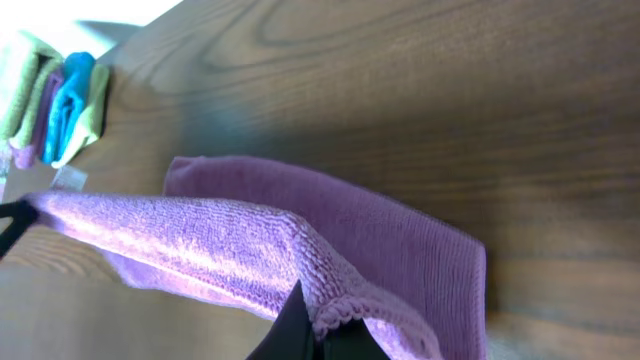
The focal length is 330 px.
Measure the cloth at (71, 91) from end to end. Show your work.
True size ≈ 17.8 cm
Edge pixels: (51, 162), (83, 52)
Size in the image = √((83 − 51)² + (162 − 52)²) = 115 px
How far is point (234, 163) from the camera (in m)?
0.277
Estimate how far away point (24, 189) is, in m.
0.656
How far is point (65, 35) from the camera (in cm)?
55.4
